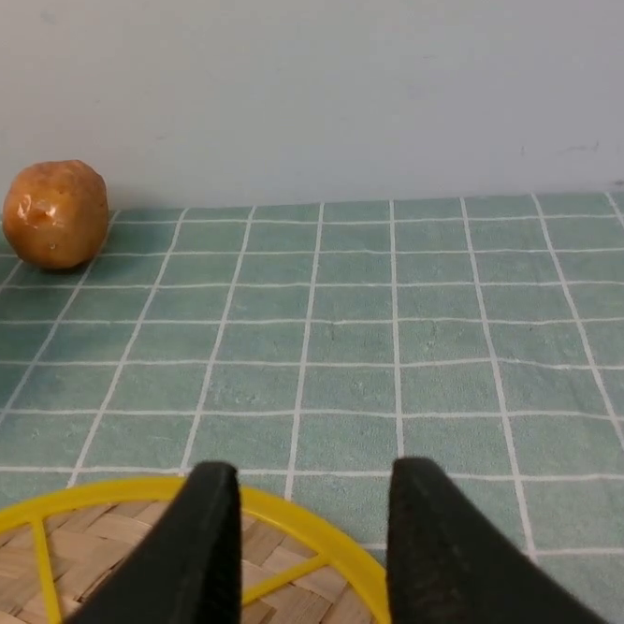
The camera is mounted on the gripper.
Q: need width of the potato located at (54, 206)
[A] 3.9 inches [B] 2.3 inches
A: B
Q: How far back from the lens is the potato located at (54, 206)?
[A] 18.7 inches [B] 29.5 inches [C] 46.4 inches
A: A
